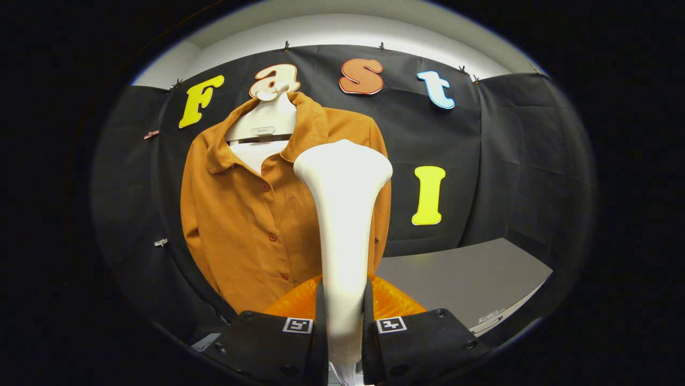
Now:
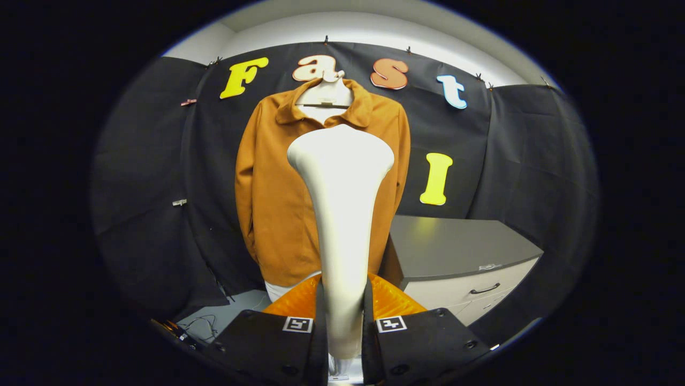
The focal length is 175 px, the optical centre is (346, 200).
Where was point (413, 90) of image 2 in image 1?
[392, 93]
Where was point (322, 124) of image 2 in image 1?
[257, 171]
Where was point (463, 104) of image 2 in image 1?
[451, 103]
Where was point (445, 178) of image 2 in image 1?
[438, 193]
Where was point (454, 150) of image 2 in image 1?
[445, 160]
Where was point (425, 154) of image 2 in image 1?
[413, 169]
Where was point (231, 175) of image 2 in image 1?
hidden
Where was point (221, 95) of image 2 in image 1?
[180, 124]
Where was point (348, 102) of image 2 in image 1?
[292, 128]
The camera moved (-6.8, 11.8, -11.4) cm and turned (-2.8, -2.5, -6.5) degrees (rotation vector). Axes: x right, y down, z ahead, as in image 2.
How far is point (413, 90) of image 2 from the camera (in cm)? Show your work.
Match in image 1: (392, 93)
Lens distortion: too large to triangulate
Depth by eye ≈ 71.5 cm
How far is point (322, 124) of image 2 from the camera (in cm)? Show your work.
Match in image 1: (257, 171)
Lens distortion: too large to triangulate
Depth by eye ≈ 36.0 cm
